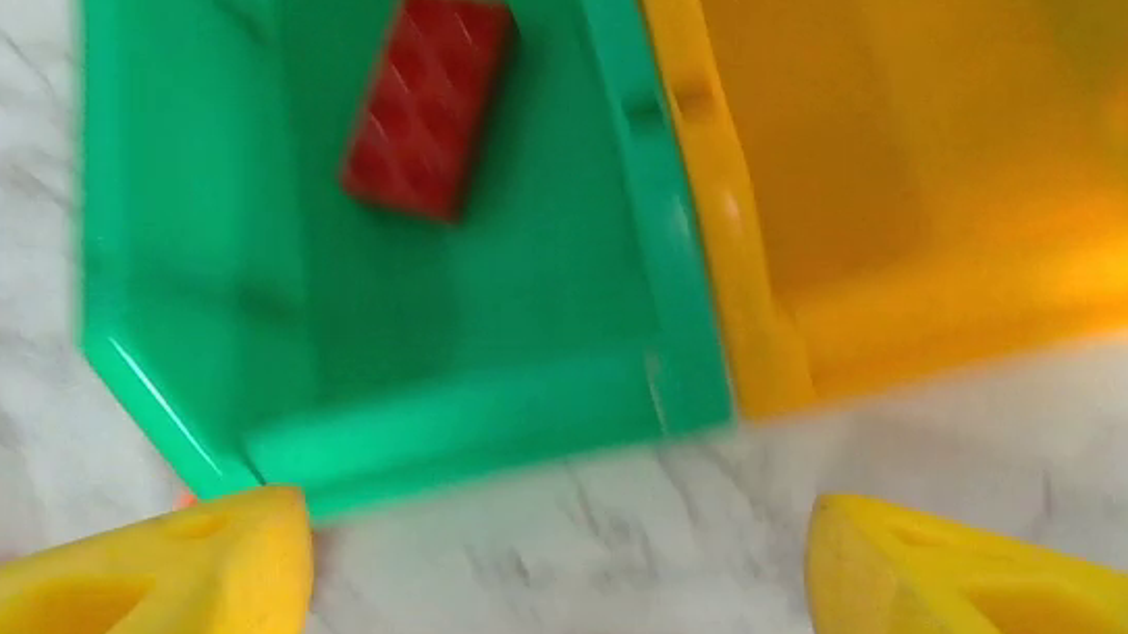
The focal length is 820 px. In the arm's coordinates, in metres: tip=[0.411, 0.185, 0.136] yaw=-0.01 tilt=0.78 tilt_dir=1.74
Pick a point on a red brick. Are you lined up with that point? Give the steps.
Red brick: pixel (426, 100)
Spot straight below the gripper: (645, 519)
Error right in the picture ≈ -0.053 m
Error up in the picture ≈ 0.106 m
Picture right, in the arm's axes = (cos(yaw), sin(yaw)) = (cos(-0.01), sin(-0.01)) = (1.000, -0.010)
Picture up, in the arm's axes = (-sin(yaw), cos(yaw)) = (0.010, 1.000)
Move = error right · picture right + error up · picture up = -0.053 · (1.000, -0.010) + 0.106 · (0.010, 1.000) = (-0.052, 0.107) m
New position = tip + move = (0.411, 0.185) + (-0.052, 0.107) = (0.359, 0.292) m
Distance to move = √((-0.052)² + 0.107²) = 0.119 m
Lined up (within 0.02 m)? 0.119 ≥ 0.02, so no
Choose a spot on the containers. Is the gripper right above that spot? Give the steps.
Containers: pixel (412, 402)
Spot straight below the gripper: (645, 519)
Error right in the picture ≈ -0.046 m
Error up in the picture ≈ 0.025 m
Picture right, in the arm's axes = (cos(yaw), sin(yaw)) = (cos(-0.01), sin(-0.01)) = (1.000, -0.010)
Picture up, in the arm's axes = (-sin(yaw), cos(yaw)) = (0.010, 1.000)
Move = error right · picture right + error up · picture up = -0.046 · (1.000, -0.010) + 0.025 · (0.010, 1.000) = (-0.046, 0.025) m
New position = tip + move = (0.411, 0.185) + (-0.046, 0.025) = (0.365, 0.210) m
Distance to move = √((-0.046)² + 0.025²) = 0.052 m
Lined up (within 0.02 m)? 0.052 ≥ 0.02, so no
